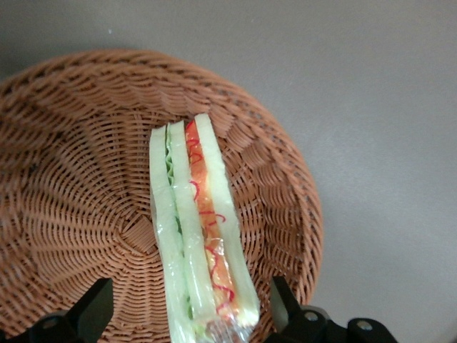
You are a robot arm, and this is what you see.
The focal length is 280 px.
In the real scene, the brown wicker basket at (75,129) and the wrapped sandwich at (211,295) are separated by 18 centimetres, point to point.
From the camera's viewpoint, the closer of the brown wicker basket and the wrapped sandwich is the wrapped sandwich.
